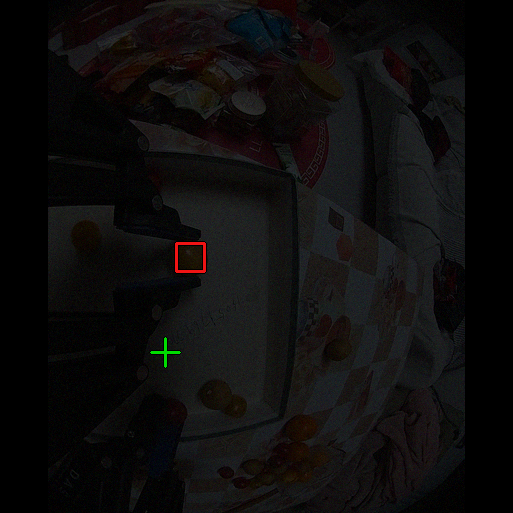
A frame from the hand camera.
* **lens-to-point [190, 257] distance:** 11.0 centimeters
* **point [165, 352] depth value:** 12.9 centimeters
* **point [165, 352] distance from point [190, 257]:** 8.0 centimeters
